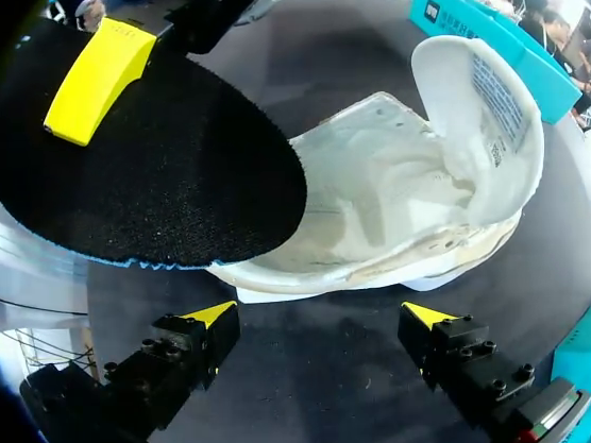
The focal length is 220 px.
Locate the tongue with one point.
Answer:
(491, 81)

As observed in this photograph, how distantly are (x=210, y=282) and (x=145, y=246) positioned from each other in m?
0.149

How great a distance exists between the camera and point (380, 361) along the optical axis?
0.153 metres

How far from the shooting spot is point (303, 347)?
16.5 centimetres

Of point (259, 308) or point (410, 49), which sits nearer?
point (259, 308)

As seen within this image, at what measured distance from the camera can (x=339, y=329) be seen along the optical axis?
167mm

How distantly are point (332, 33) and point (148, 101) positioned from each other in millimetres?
419

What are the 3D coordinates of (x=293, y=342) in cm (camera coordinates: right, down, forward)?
(-0.3, 10.1, 16.8)

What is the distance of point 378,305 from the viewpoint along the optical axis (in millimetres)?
169

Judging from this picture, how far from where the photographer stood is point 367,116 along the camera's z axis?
0.336ft

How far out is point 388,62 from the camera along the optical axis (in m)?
0.269

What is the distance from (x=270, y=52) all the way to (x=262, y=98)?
0.437 ft

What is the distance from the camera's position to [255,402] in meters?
0.152

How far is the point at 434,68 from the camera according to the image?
61mm

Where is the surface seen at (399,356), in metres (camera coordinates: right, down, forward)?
(0.086, 0.117, 0.152)

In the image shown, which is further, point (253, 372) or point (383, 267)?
point (253, 372)

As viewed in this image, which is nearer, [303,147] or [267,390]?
[303,147]
